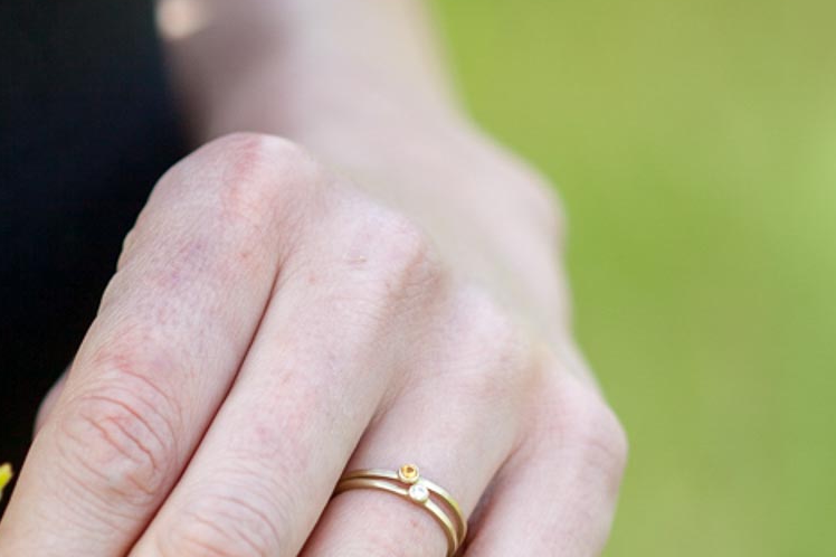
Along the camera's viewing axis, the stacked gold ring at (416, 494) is 11.1 in out.
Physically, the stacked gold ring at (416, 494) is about 0.7 in in length.
